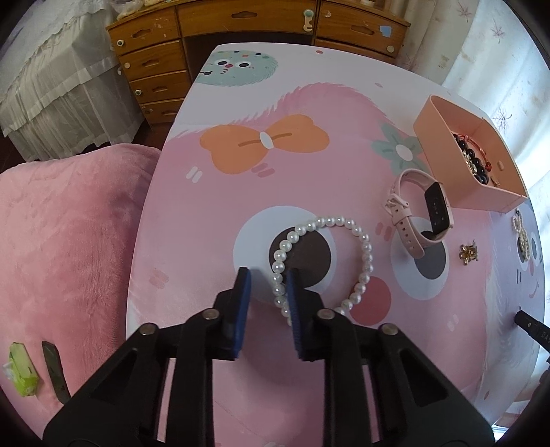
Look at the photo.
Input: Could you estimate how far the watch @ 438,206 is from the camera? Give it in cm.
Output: 14 centimetres.
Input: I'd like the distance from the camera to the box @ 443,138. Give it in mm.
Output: 144 millimetres.
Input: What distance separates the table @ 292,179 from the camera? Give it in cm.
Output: 16 centimetres.
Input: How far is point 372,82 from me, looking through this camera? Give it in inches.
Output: 9 inches.
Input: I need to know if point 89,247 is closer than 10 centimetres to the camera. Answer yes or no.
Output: No.
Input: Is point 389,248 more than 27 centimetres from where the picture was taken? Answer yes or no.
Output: No.
